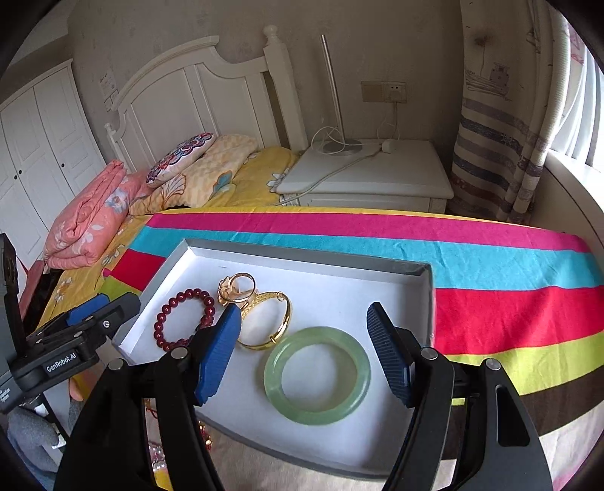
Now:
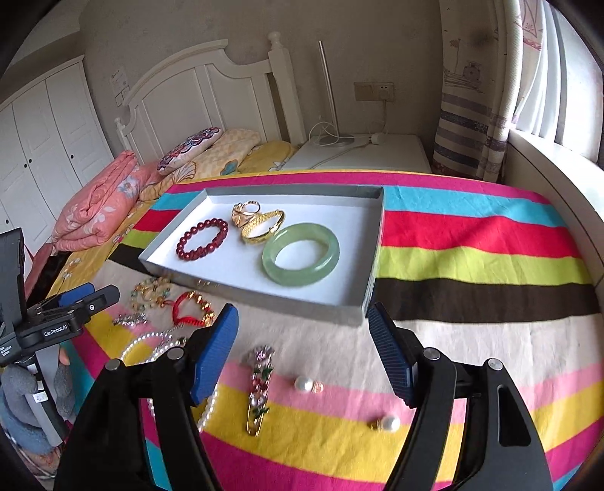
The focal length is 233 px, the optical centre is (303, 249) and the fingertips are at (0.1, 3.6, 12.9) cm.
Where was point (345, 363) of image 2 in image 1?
out of view
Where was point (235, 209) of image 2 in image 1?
[223, 289]
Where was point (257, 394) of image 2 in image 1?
out of view
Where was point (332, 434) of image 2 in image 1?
out of view
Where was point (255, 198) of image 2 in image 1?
[248, 262]
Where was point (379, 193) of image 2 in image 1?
[422, 271]
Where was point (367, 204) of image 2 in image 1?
[403, 281]
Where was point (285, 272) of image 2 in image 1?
[296, 409]
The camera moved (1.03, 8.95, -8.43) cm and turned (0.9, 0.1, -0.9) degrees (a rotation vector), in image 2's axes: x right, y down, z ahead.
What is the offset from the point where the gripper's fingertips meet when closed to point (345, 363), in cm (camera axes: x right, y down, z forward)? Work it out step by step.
Same point in image 1: out of view, so can't triangulate
Depth by eye ≈ 15.6 cm
Right of the camera ≈ 3.2 cm
Down from the camera ≈ 8.4 cm
From the fingertips = (right, down, depth) − fingertips = (3.2, 8.4, 15.6) − (0.1, 3.6, 12.9) = (3.1, 4.8, 2.7) cm
Between the fingers? no
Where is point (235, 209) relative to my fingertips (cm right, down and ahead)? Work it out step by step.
Same point in image 1: (223, 289)
Lens distortion: small
Corrected for the turn = (223, 289) rotated by (-0.9, -0.1, 0.9) degrees = (222, 292)
Shift in y = 292 − 209 = 83 px
Pixels from centre = 292 − 249 = 43 px
Depth = (focal length × move down − pixels from centre × move ahead) / shift = (233 × 8.95 − 43 × (-8.43)) / 83 = (2085.35 − (-362.49)) / 83 = 2447.84 / 83 = 29.5 cm
Right of the camera ≈ -8.9 cm
Down from the camera ≈ -5.2 cm
From the fingertips = (right, down, depth) − fingertips = (-8.9, -5.2, 29.5) − (0.1, 3.6, 12.9) = (-9.0, -8.8, 16.6) cm
Between the fingers? no
